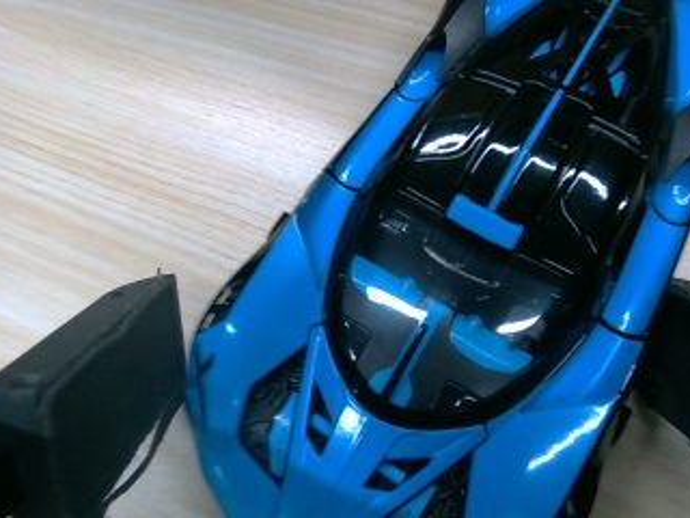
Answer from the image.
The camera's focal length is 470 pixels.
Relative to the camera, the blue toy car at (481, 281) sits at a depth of eight centimetres.
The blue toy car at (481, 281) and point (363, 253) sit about two centimetres from each other.
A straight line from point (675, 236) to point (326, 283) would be six centimetres long.
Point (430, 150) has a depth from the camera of eight centimetres.
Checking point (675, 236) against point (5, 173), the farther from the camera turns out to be point (5, 173).
